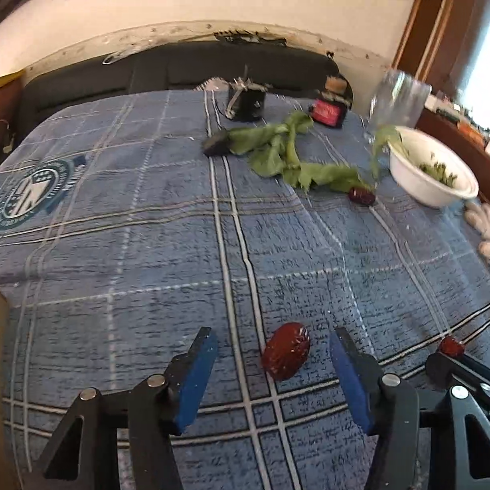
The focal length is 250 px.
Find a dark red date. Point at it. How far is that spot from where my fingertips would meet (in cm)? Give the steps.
Where the fingertips would meet: at (273, 332), depth ≈ 13.1 cm
Dark red date: at (286, 350), depth ≈ 11.7 cm
Ahead = object depth − fingertip depth = 11.7 − 13.1 = -1.4 cm
Right of the fingertips ≈ 0.7 cm
Down from the fingertips ≈ 0.6 cm
Total distance = √(ahead² + right² + down²) = √((-1.4)² + 0.7² + 0.6²) = 1.7 cm
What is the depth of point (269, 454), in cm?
9.6
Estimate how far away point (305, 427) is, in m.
0.108
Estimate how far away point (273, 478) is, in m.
0.088
